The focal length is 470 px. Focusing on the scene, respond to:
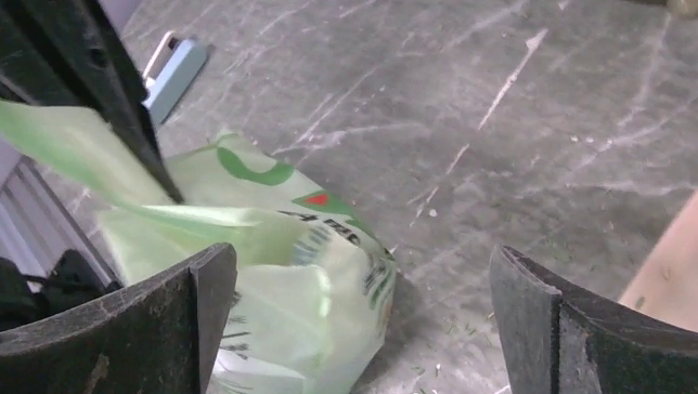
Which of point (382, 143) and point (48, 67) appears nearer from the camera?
point (48, 67)

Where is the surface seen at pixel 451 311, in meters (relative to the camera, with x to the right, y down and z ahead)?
(0.078, 0.087, 0.352)

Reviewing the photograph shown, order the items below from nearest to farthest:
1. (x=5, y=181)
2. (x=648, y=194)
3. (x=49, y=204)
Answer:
(x=648, y=194) < (x=49, y=204) < (x=5, y=181)

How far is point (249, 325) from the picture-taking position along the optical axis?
0.22 metres

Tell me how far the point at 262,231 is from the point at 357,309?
73 mm

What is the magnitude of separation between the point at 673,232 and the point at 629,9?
0.676ft

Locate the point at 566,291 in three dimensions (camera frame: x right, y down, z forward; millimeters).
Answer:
(47, 21, 99)

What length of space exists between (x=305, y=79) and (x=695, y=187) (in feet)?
1.14

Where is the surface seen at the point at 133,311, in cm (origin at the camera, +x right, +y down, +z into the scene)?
(-4.2, 2.3, 9.6)

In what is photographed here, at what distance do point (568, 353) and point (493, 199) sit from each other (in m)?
0.28

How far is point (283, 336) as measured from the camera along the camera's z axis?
22.7cm

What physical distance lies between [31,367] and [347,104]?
0.40m

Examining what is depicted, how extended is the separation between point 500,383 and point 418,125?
0.21m

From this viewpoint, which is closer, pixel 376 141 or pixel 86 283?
pixel 376 141

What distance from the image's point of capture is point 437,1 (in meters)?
0.43

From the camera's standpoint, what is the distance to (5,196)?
0.67 m

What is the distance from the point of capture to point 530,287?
104 mm

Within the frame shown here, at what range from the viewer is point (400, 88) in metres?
0.42

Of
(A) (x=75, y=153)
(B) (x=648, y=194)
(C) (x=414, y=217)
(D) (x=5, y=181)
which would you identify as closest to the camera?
(A) (x=75, y=153)

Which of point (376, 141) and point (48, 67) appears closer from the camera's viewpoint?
point (48, 67)

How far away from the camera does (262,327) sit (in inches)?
8.78

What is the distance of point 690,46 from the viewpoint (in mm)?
318

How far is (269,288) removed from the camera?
0.21 m
